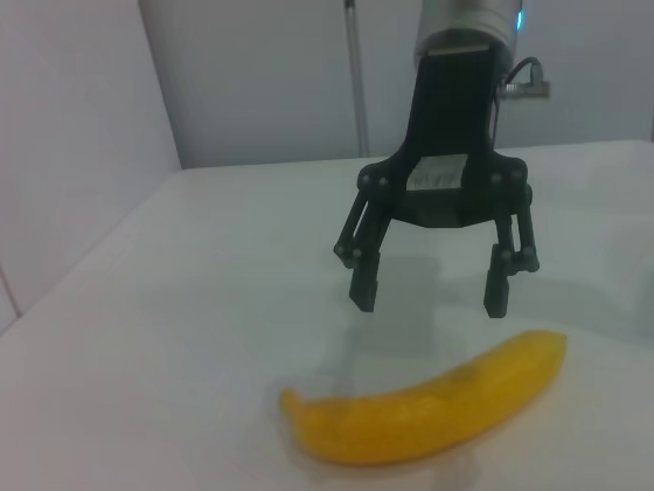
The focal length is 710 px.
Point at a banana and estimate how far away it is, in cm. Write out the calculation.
Pixel: (418, 412)
Edge pixels: (295, 438), (555, 375)
Size in pixels = √((555 − 295)² + (438 − 375)²) = 268 px
Physical size ≈ 16.3 cm
Distance from the camera = focal length × physical size ÷ size in pixels = 710 × 16.3 ÷ 268 = 43.2 cm
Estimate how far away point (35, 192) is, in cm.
62.7
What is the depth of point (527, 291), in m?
0.547
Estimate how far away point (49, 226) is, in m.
0.646
